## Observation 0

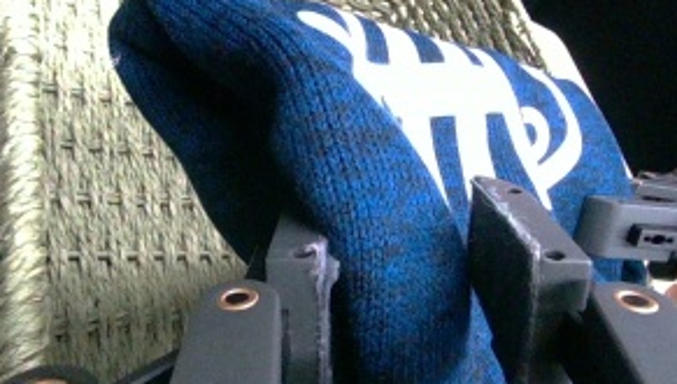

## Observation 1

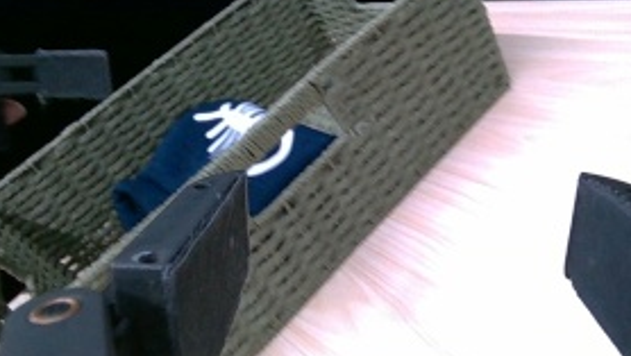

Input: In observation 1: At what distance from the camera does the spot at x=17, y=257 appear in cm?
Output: 41.4cm
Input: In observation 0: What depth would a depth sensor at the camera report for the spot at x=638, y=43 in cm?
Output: 151.4cm
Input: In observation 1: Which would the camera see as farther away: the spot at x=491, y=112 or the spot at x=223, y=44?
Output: the spot at x=223, y=44
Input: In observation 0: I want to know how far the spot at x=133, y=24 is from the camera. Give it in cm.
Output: 9.7cm
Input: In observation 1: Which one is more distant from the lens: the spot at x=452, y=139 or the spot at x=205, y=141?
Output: the spot at x=205, y=141
